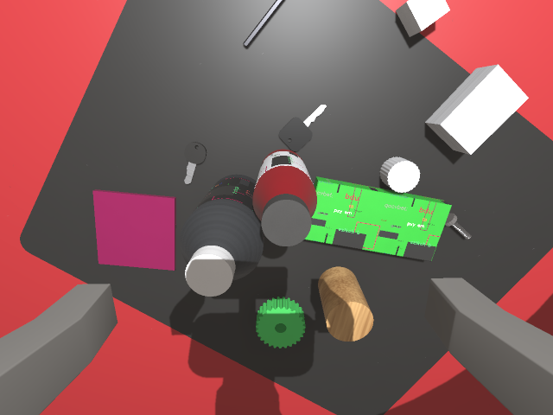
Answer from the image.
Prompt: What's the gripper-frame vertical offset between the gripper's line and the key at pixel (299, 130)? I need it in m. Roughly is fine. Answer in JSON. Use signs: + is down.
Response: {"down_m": -0.03}

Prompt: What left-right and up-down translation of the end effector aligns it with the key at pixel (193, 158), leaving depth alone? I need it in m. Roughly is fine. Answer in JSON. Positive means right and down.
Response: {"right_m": -0.08, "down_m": 0.00}

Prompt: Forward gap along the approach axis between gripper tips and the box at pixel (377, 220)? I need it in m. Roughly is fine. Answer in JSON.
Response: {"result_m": 0.22}

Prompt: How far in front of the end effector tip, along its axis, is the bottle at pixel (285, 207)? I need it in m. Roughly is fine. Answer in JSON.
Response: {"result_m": 0.09}

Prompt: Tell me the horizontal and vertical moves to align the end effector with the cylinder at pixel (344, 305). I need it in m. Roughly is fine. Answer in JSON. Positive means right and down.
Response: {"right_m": 0.07, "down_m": 0.13}

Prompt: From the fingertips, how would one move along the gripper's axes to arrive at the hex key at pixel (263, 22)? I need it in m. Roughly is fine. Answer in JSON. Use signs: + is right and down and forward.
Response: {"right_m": -0.01, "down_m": -0.12, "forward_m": 0.24}

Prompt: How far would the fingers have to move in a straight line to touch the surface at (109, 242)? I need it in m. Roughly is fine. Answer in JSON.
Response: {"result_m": 0.32}

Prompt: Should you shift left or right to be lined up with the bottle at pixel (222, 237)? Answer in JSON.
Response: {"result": "left"}

